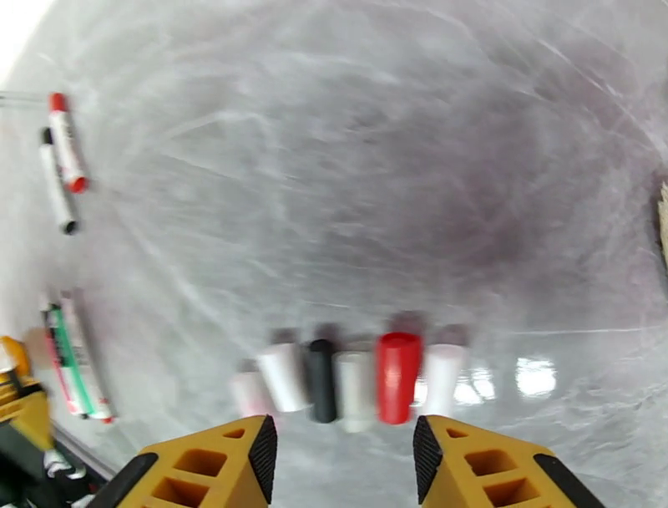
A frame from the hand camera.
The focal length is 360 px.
1. How far forward until the jaws are level with the shiny red cap located at [397, 376]? Answer in inches.
About 1.5 inches.
2. which way to nudge the arm for the shiny red cap located at [397, 376], left or right
Right.
